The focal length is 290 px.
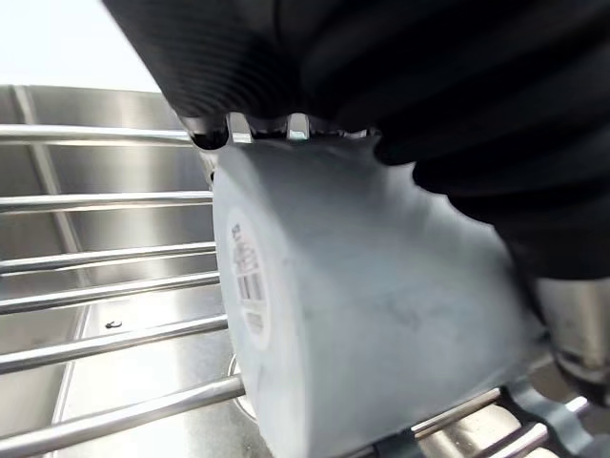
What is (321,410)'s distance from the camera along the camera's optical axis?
0.205 ft

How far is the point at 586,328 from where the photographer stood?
62 mm

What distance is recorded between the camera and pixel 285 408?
72 mm

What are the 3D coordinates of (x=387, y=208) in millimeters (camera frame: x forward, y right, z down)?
(71, 18, -6)

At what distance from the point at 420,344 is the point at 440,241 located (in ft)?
0.08

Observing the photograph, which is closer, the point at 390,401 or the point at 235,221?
the point at 390,401

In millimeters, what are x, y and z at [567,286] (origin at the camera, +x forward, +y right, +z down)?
(61, 54, 11)

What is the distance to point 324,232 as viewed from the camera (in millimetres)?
66

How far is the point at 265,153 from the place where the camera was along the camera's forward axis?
73 millimetres

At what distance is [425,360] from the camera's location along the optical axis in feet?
0.22

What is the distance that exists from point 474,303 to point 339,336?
0.112 feet

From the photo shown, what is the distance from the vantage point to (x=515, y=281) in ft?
0.24

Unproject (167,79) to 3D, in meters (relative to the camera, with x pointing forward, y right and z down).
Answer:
(0.074, -0.037, -0.039)

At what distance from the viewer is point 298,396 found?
2.53 inches

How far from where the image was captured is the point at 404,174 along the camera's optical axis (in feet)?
0.24

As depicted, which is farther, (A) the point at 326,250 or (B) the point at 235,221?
(B) the point at 235,221

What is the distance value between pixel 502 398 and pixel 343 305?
8.0 cm

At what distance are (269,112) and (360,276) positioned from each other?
0.164 ft

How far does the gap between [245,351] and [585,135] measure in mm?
102
